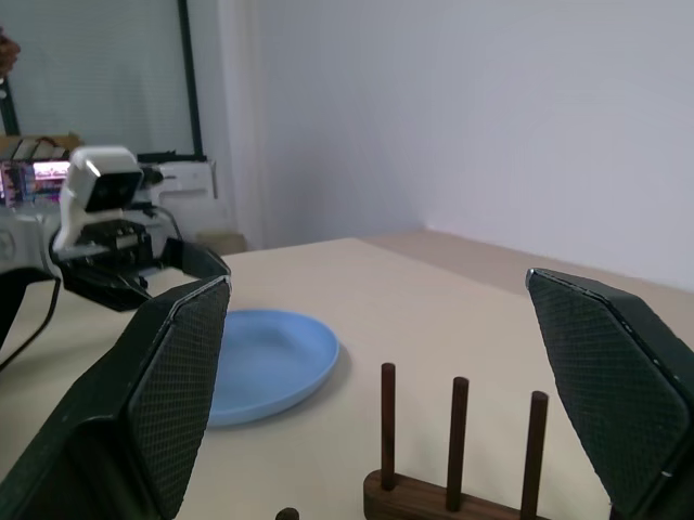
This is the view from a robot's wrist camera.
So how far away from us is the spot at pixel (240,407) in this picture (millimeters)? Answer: about 305 millimetres
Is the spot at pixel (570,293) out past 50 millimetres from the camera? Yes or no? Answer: yes
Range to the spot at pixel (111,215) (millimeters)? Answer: about 343 millimetres
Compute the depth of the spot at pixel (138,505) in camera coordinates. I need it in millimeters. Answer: about 62 millimetres
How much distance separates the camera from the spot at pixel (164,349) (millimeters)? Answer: about 67 millimetres
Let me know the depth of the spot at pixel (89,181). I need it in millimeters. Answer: about 309 millimetres
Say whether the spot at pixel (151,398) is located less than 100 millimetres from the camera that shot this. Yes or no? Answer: yes
